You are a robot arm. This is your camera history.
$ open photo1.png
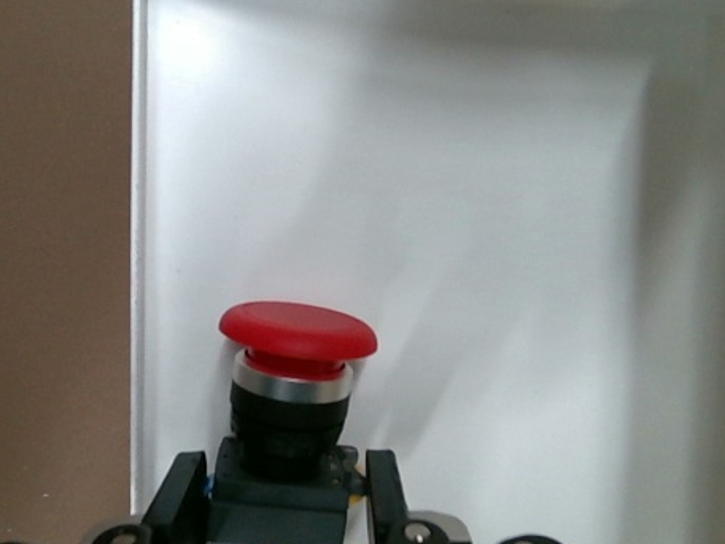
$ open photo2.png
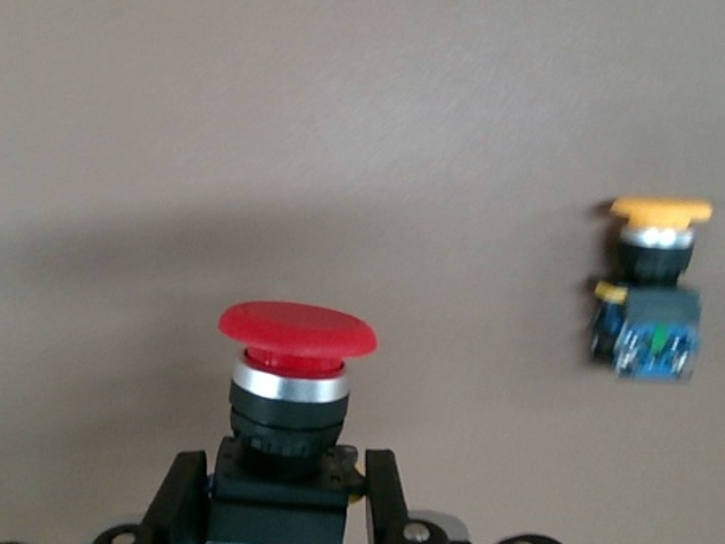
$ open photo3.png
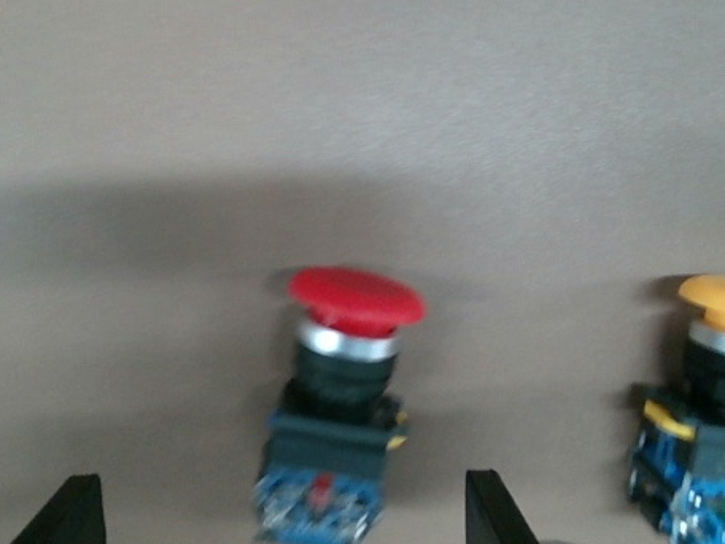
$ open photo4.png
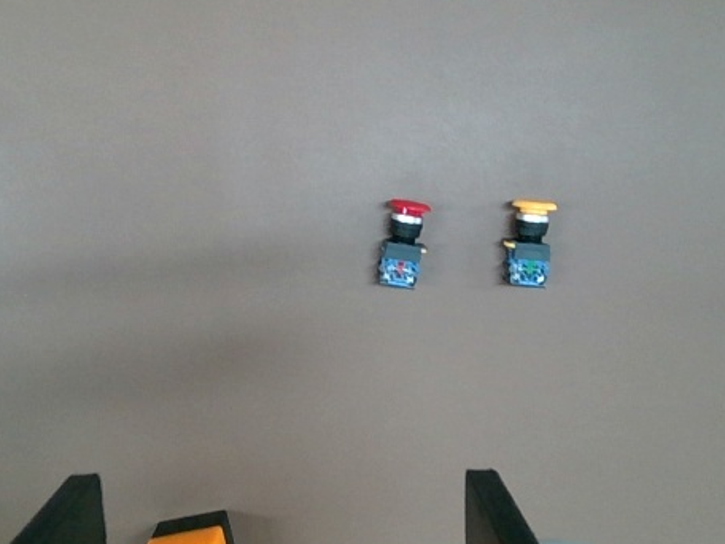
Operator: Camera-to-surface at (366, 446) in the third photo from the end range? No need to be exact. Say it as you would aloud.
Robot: Thirty centimetres.
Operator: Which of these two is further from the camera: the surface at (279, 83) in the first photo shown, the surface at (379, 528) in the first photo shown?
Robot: The surface at (279, 83) in the first photo shown.
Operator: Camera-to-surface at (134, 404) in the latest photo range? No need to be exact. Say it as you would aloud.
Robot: Fifty-nine centimetres.
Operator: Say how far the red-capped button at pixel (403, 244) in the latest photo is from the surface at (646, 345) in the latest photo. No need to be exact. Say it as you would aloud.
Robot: Twenty-six centimetres.
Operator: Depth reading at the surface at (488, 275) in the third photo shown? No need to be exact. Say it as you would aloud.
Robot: Nineteen centimetres.
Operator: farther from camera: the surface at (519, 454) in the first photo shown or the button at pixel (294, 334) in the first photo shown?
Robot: The surface at (519, 454) in the first photo shown.
